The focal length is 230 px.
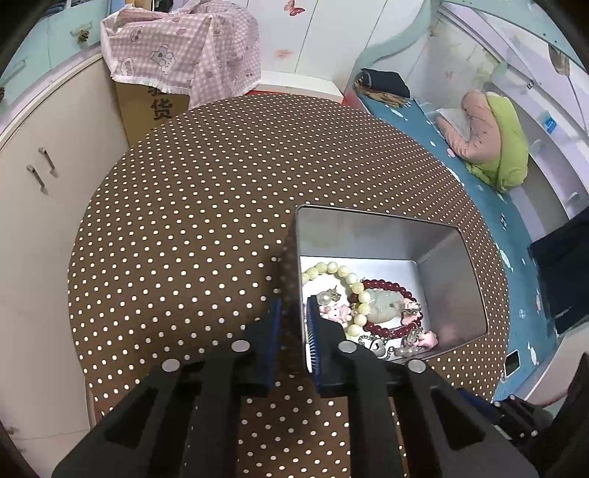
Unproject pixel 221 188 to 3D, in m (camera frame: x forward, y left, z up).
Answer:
(0.212, 0.073, 0.057)

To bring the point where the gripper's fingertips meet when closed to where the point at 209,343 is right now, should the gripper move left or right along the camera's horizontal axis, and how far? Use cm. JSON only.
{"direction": "left", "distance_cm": 6.1}

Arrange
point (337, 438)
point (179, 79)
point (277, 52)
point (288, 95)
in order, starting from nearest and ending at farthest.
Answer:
point (337, 438), point (288, 95), point (179, 79), point (277, 52)

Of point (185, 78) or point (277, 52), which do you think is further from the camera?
point (277, 52)

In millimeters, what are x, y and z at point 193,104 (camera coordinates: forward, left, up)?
(640, 364, 507)

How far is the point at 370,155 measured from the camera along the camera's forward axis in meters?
0.295

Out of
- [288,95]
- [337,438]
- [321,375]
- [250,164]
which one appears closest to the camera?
[321,375]

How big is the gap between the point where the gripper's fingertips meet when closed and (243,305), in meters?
0.051

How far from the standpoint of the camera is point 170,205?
19.0 cm

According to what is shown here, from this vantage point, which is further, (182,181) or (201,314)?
(182,181)

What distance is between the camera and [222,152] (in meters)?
0.239

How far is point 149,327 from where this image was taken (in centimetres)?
13.7

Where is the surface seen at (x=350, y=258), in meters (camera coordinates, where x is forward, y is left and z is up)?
(0.200, -0.049, -0.011)

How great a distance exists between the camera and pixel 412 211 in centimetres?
25.6

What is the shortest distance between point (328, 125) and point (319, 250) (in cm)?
23.4

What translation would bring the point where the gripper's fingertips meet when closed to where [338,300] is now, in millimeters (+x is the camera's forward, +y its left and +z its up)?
(46, -34, -9)

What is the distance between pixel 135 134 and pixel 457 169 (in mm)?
1683

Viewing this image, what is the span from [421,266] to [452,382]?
130 millimetres

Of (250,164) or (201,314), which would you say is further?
(250,164)

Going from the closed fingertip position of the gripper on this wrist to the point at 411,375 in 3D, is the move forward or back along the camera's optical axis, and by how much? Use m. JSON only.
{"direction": "back", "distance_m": 0.072}

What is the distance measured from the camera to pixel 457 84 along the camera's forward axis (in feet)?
3.699

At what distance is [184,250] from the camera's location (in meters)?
0.173

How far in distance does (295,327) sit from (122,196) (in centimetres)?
21.6

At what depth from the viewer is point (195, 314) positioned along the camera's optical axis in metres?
0.151

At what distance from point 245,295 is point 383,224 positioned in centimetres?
11.4

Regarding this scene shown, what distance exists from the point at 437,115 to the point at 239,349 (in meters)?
1.805

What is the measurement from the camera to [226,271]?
17.3 cm
